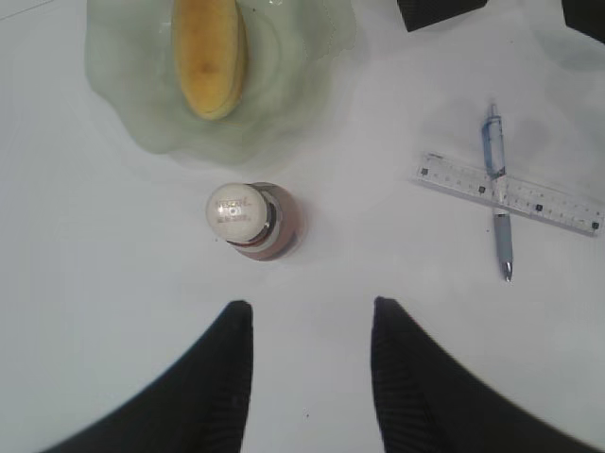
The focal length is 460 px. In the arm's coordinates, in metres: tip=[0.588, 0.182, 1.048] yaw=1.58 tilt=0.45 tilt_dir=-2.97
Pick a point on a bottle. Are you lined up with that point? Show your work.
Bottle: at (257, 216)
Going straight down, the gripper lands at: (331, 273)
Gap right in the image ≈ -0.038 m
Gap up in the image ≈ 0.038 m
Image right, in the arm's axes = (cos(yaw), sin(yaw)) = (cos(1.58), sin(1.58)) = (-0.009, 1.000)
Image up, in the arm's axes = (-sin(yaw), cos(yaw)) = (-1.000, -0.009)
Move = gap right · image right + gap up · image up = -0.038 · (-0.009, 1.000) + 0.038 · (-1.000, -0.009) = (-0.038, -0.038) m
Target = tip + move = (0.588, 0.182) + (-0.038, -0.038) = (0.550, 0.144) m
Length of the move = √((-0.038)² + (-0.038)²) = 0.054 m
Lined up (within 0.02 m)? 0.054 ≥ 0.02, so no
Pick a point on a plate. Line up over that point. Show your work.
Plate: at (295, 35)
Going straight down, the gripper lands at: (331, 273)
Gap right in the image ≈ -0.035 m
Gap up in the image ≈ 0.212 m
Image right, in the arm's axes = (cos(yaw), sin(yaw)) = (cos(1.58), sin(1.58)) = (-0.009, 1.000)
Image up, in the arm's axes = (-sin(yaw), cos(yaw)) = (-1.000, -0.009)
Move = gap right · image right + gap up · image up = -0.035 · (-0.009, 1.000) + 0.212 · (-1.000, -0.009) = (-0.212, -0.037) m
Target = tip + move = (0.588, 0.182) + (-0.212, -0.037) = (0.376, 0.145) m
Length of the move = √((-0.212)² + (-0.037)²) = 0.215 m
Lined up already (within 0.02 m)? 0.215 ≥ 0.02, so no
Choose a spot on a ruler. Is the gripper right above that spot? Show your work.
Ruler: at (572, 212)
Going straight down, the gripper lands at: (331, 273)
Gap right in the image ≈ 0.200 m
Gap up in the image ≈ 0.055 m
Image right, in the arm's axes = (cos(yaw), sin(yaw)) = (cos(1.58), sin(1.58)) = (-0.009, 1.000)
Image up, in the arm's axes = (-sin(yaw), cos(yaw)) = (-1.000, -0.009)
Move = gap right · image right + gap up · image up = 0.200 · (-0.009, 1.000) + 0.055 · (-1.000, -0.009) = (-0.057, 0.200) m
Target = tip + move = (0.588, 0.182) + (-0.057, 0.200) = (0.531, 0.382) m
Length of the move = √((-0.057)² + 0.200²) = 0.208 m
Lined up (within 0.02 m)? 0.208 ≥ 0.02, so no
